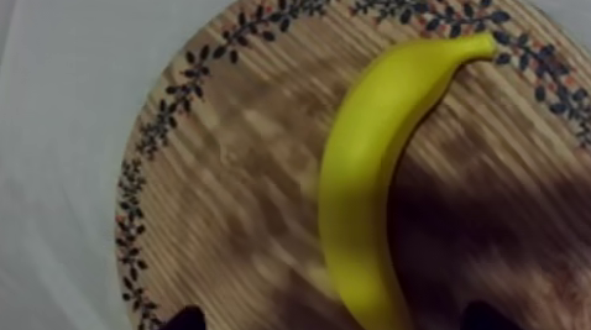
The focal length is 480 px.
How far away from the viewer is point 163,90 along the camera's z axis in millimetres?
308

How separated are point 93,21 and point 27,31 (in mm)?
90

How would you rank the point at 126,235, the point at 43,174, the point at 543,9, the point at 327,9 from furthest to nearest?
the point at 43,174
the point at 126,235
the point at 327,9
the point at 543,9

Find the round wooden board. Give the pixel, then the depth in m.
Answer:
[219, 208], 0.298 m

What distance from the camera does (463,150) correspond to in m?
0.236

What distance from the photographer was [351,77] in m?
0.260

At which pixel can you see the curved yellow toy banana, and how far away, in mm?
[369,195], 231 mm

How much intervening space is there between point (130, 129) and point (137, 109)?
16 millimetres

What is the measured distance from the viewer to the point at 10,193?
1.324 ft

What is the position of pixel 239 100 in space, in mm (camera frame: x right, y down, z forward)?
(-34, -39, 289)

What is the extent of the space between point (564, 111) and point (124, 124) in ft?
0.941

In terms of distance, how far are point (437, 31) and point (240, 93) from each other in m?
0.122

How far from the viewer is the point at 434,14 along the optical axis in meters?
0.237

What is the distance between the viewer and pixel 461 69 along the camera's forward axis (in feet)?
0.763

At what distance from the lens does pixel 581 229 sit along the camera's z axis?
0.209 m

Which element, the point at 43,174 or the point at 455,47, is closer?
the point at 455,47

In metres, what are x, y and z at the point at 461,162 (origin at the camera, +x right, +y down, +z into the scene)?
(0.086, -0.002, 0.237)

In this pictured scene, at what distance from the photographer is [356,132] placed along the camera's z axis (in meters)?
0.230

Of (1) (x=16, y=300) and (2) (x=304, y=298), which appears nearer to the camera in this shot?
(2) (x=304, y=298)
